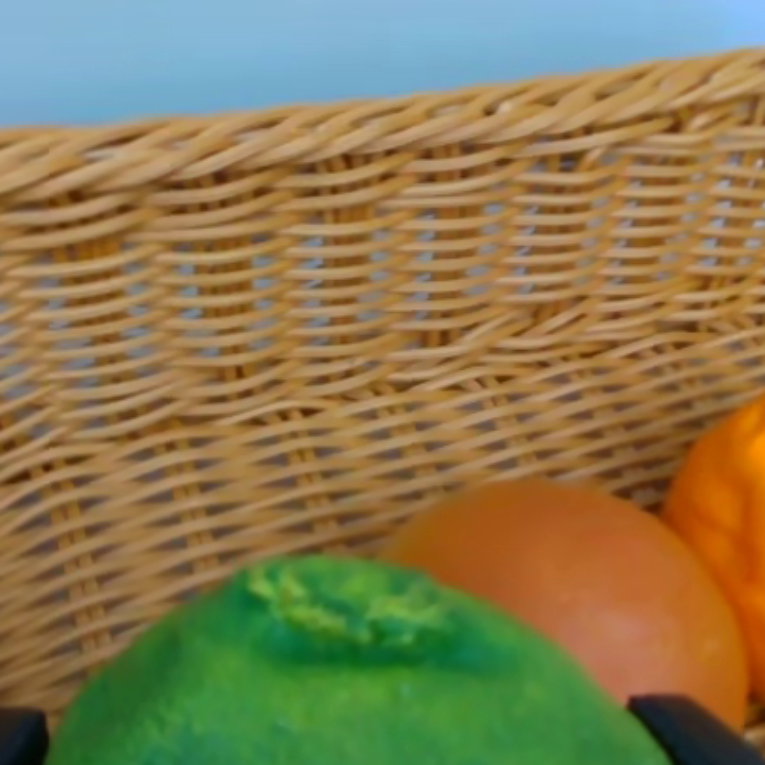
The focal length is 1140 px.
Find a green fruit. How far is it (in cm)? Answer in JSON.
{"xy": [335, 731], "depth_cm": 9.2}
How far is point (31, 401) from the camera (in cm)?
25.9
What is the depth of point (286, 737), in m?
0.092
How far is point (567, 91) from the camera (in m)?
0.252
